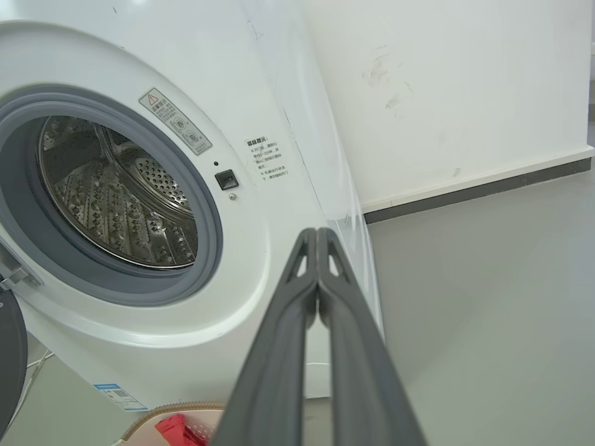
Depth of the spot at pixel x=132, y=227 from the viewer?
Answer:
approximately 79.5 cm
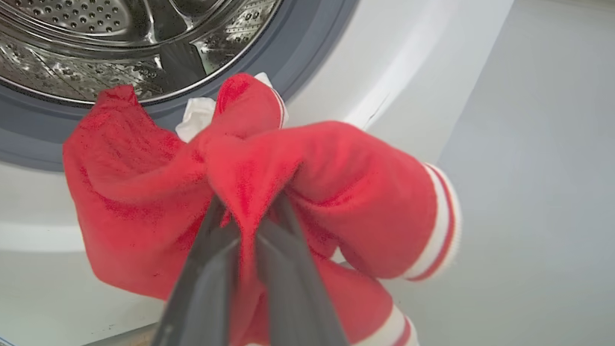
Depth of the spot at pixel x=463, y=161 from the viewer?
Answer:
approximately 79.4 cm
